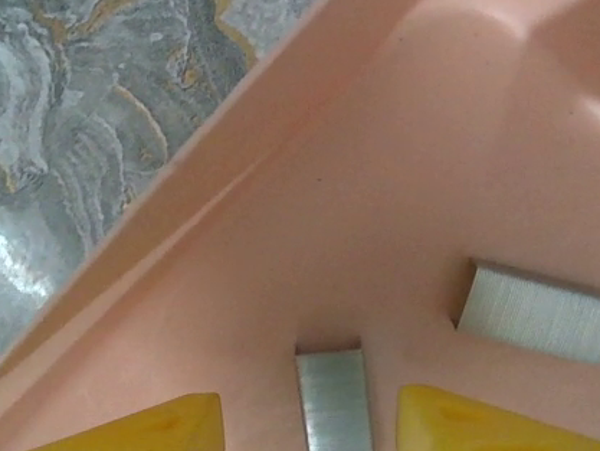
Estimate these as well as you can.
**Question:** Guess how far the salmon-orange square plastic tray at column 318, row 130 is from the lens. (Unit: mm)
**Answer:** Approx. 99 mm.

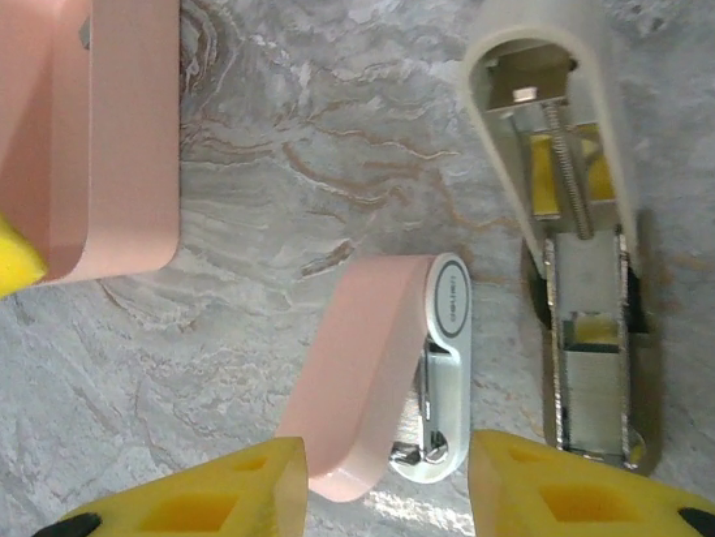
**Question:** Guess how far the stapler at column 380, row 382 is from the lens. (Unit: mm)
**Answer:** Approx. 115 mm.

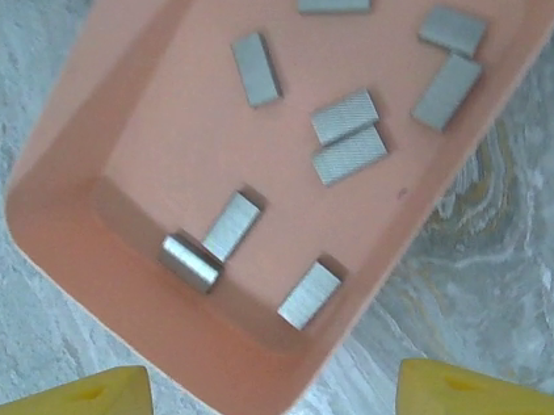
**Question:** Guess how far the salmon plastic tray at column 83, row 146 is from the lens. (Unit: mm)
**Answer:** Approx. 206 mm.

